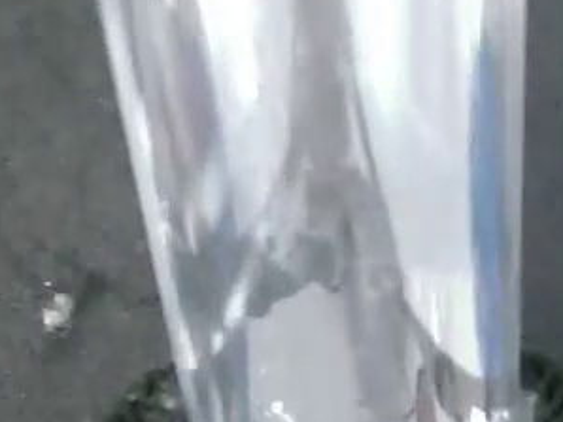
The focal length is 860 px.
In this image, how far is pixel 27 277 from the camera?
22.3 cm

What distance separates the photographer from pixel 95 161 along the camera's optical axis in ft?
0.690

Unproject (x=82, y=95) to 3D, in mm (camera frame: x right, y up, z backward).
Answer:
(-45, 26, -205)

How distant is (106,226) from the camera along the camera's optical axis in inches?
8.52

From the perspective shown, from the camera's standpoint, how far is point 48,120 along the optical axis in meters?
0.208

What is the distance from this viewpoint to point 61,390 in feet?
0.774

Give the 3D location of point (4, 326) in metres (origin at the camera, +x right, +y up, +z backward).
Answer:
(-0.071, -0.030, -0.229)

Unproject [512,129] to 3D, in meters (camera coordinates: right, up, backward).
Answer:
(0.054, 0.019, -0.196)

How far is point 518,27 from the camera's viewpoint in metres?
0.189

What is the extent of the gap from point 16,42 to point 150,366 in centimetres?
8.7

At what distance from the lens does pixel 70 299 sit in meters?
0.225

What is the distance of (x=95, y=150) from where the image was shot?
0.209m

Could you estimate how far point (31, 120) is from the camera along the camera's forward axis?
8.20 inches
